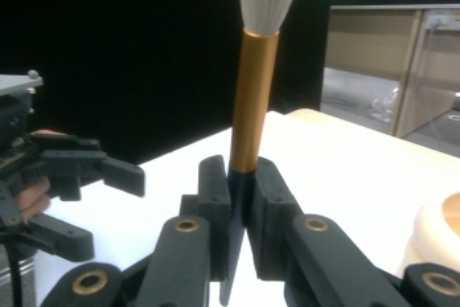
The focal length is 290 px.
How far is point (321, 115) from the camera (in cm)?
62.3
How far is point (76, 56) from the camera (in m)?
0.88
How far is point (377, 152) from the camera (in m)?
0.45
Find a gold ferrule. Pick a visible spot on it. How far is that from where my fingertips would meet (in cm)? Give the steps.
Where the fingertips would meet: pixel (229, 175), depth ~ 11.2 cm
Gold ferrule: pixel (259, 49), depth ~ 6.9 cm
Forward = object depth - fingertip depth = 6.9 - 11.2 = -4.3 cm
Right of the fingertips ~ 0.4 cm
Down from the fingertips ~ -3.3 cm
Distance = sqrt(forward**2 + right**2 + down**2) = sqrt((-4.3)**2 + 0.4**2 + (-3.3)**2) = 5.4 cm
